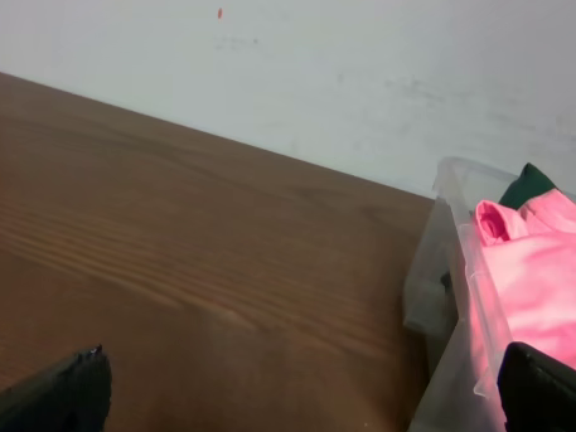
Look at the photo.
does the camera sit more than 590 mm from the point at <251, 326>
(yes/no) No.
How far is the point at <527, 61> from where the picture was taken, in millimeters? The depth is 514 mm.
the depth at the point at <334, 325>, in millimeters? That's 348 mm.
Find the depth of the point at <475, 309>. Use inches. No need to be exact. Approximately 8 in.
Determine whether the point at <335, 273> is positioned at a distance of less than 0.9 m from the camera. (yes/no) Yes.
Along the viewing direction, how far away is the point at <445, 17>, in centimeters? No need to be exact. About 51 cm.
